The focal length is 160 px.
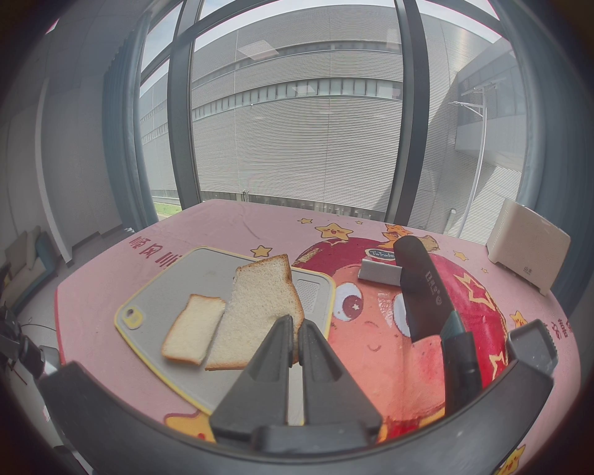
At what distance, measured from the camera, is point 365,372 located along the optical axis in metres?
0.11

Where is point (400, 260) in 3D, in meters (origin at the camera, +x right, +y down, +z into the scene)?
(0.152, 0.033, 0.213)

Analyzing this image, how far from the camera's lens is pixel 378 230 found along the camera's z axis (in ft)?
1.20

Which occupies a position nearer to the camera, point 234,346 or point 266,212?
point 234,346

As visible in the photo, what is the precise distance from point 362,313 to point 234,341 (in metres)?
0.15

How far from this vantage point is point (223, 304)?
0.17m

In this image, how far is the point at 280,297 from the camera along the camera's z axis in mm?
100

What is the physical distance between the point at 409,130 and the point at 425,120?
7.6cm

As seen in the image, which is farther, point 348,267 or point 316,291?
point 348,267

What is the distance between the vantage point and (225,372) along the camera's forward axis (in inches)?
4.29

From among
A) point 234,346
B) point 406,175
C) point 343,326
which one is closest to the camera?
point 234,346

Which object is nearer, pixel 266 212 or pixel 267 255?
pixel 267 255

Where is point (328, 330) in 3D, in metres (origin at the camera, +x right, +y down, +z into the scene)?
(0.032, 0.095, 0.151)

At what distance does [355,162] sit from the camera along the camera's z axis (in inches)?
29.23

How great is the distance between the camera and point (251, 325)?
87 millimetres

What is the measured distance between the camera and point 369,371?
11.3 centimetres

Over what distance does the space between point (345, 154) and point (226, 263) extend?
2.513 feet

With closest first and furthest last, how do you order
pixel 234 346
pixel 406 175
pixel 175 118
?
1. pixel 234 346
2. pixel 406 175
3. pixel 175 118

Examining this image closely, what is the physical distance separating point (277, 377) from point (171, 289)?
21.4 cm

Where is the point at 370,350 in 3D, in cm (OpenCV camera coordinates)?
(7.3, 11.2, 13.2)

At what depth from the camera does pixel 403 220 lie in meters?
0.62

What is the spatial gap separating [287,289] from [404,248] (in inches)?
7.59

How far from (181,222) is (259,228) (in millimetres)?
236
